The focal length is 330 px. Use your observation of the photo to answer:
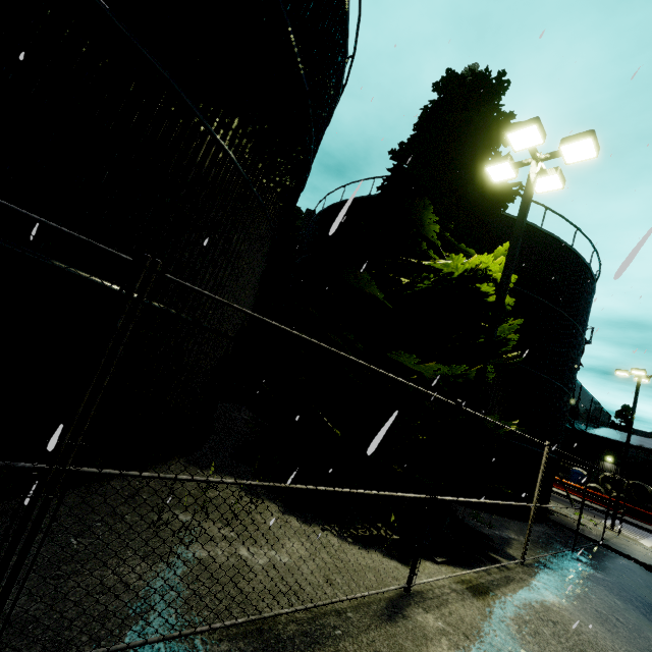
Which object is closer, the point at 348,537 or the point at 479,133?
the point at 348,537

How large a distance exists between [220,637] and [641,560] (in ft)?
60.0

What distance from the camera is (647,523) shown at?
30250 millimetres

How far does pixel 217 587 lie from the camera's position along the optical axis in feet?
12.7

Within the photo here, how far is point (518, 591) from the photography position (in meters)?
6.71

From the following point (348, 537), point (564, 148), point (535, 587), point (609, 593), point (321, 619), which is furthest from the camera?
point (609, 593)

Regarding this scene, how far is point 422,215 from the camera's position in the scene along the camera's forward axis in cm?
930

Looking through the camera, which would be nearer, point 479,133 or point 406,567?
point 406,567

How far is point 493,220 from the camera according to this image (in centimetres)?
1434

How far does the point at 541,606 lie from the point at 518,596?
1.50 ft

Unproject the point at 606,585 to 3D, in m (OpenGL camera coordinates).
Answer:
(7.82, -7.22, -9.08)

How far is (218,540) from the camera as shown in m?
4.82

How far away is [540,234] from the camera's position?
14539mm

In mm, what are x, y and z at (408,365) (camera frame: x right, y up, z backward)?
(1994, -954, -7926)

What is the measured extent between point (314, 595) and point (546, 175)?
423 inches

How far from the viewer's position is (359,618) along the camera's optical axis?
13.8 ft

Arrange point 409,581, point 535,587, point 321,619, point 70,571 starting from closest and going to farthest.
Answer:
1. point 70,571
2. point 321,619
3. point 409,581
4. point 535,587

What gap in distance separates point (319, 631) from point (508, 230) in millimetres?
15373

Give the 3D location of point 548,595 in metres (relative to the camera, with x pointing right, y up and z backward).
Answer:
(4.79, -5.80, -7.01)

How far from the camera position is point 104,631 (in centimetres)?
289

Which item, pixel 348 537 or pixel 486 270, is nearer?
pixel 348 537

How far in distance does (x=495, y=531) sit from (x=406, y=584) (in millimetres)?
7349

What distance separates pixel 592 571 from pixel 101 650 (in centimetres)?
1330
